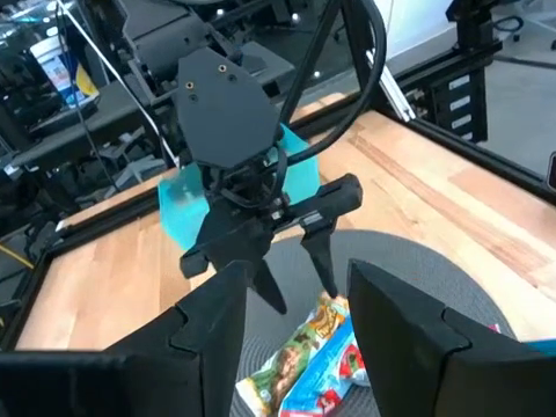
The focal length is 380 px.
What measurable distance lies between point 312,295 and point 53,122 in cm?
95.7

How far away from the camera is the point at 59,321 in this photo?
56.1 centimetres

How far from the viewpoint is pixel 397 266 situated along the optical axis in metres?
0.415

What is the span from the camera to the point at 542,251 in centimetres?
37.0

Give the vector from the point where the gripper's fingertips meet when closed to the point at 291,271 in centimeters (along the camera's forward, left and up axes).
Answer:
(35.8, -1.0, -5.9)

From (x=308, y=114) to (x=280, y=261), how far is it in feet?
1.326

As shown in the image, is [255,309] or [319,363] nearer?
[319,363]

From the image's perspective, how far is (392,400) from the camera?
7.9 cm

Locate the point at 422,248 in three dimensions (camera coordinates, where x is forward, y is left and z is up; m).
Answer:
(0.424, -0.161, -0.045)

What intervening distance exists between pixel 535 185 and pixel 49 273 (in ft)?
2.588

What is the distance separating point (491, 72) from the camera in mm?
2473

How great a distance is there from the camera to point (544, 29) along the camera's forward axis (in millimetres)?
2603

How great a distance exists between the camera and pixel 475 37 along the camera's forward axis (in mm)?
743

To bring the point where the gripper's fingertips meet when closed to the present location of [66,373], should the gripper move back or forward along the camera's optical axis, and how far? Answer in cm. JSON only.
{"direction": "back", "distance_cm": 7.5}

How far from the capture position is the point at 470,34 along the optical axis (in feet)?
2.442

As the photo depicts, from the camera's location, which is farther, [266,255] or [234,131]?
[266,255]

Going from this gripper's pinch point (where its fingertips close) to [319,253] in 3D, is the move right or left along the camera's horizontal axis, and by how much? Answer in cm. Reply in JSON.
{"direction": "right", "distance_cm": 2.9}

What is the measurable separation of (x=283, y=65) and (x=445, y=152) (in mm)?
621

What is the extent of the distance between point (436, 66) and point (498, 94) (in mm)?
1805

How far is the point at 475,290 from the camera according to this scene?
0.359 m

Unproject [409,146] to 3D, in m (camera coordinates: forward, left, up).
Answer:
(0.604, -0.208, 0.098)

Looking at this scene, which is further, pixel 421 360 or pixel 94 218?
pixel 94 218

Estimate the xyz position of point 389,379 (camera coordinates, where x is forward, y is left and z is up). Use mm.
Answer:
(80, -24, -36)

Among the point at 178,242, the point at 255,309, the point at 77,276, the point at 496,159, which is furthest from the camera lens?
the point at 77,276

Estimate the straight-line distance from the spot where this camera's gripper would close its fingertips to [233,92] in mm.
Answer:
172

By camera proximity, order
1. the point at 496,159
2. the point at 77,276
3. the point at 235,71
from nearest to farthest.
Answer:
the point at 235,71, the point at 496,159, the point at 77,276
